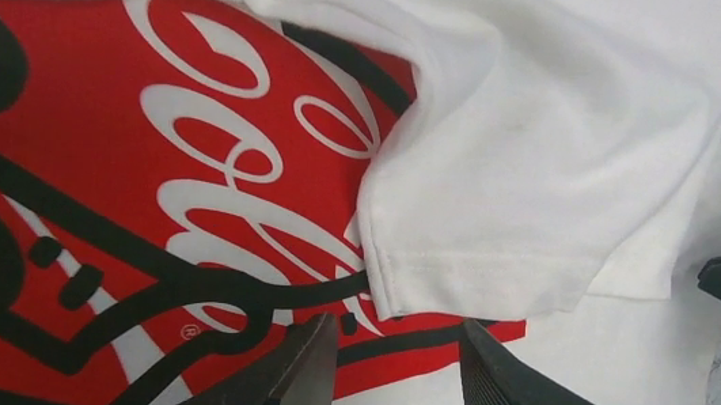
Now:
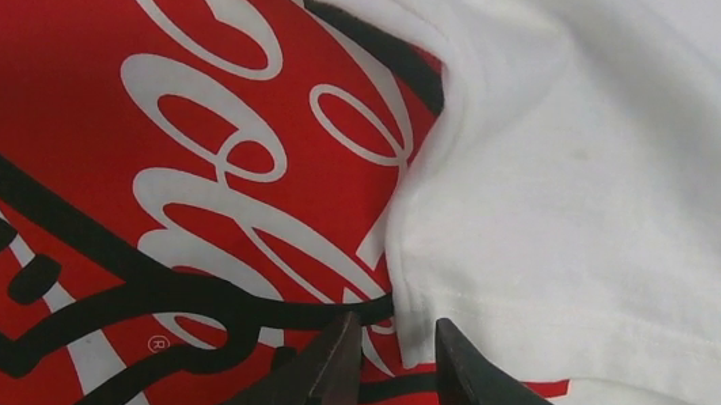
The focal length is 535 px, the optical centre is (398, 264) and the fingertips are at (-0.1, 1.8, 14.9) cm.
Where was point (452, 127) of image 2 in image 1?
[419, 117]
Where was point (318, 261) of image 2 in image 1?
[314, 246]
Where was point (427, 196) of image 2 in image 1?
[394, 180]
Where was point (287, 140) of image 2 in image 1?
[280, 146]
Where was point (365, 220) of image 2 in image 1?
[348, 206]
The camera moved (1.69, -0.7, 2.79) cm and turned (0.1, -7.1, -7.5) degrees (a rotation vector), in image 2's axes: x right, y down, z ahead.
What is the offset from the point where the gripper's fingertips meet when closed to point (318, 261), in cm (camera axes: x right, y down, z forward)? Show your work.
Match in image 1: (314, 246)
Lens distortion: small
Corrected for the turn = (314, 246) rotated by (-0.1, 7.1, 7.5) degrees = (384, 241)
Parallax in x = 384 − 318 = 66 px
Pixels from centre = 384 − 398 = -14 px
Depth = (focal length × move right − pixels from centre × move ahead) / parallax = (535 × 1.69 − (-14) × 2.79) / 66 = (904.15 − (-39.06)) / 66 = 943.21 / 66 = 14.3 cm
Right of the camera = (x − centre x) × depth / focal length = (318 − 398) × 14.3 / 535 = -2.1 cm
Down from the camera = (y − centre y) × depth / focal length = (261 − 264) × 14.3 / 535 = -0.1 cm
Offset = (right, down, depth) − fingertips = (-2.1, -0.1, 14.3) − (-0.1, 1.8, 14.9) = (-2.0, -1.9, -0.6) cm
Would closing now pinch that exact spot? maybe
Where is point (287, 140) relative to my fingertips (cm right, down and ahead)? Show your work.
Match in image 1: (280, 146)
Lens distortion: small
Corrected for the turn = (280, 146) rotated by (-0.1, 7.1, 7.5) degrees = (364, 139)
Parallax in x = 364 − 287 = 77 px
Pixels from centre = 364 − 398 = -34 px
Depth = (focal length × move right − pixels from centre × move ahead) / parallax = (535 × 1.69 − (-34) × 2.79) / 77 = (904.15 − (-94.86)) / 77 = 999.01 / 77 = 13.0 cm
Right of the camera = (x − centre x) × depth / focal length = (287 − 398) × 13.0 / 535 = -2.7 cm
Down from the camera = (y − centre y) × depth / focal length = (140 − 264) × 13.0 / 535 = -3.0 cm
Offset = (right, down, depth) − fingertips = (-2.7, -3.0, 13.0) − (-0.1, 1.8, 14.9) = (-2.6, -4.8, -1.9) cm
Would closing now pinch that exact spot? no
